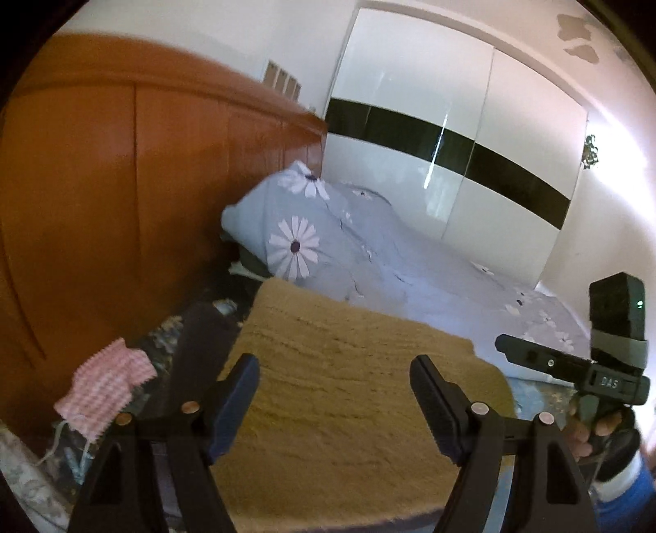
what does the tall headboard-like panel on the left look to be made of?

It looks like reddish-brown varnished wood.

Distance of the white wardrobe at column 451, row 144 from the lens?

about 1389 mm

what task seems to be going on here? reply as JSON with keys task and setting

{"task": "handling or tidying bedding with hand-held grippers", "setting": "bedroom"}

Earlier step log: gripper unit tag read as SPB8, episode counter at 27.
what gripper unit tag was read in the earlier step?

SPB8

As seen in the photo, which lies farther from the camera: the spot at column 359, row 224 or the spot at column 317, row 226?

the spot at column 359, row 224

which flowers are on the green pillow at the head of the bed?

The pillow with the flowers is light blue-grey, not green, and they're white daisy-like flowers.

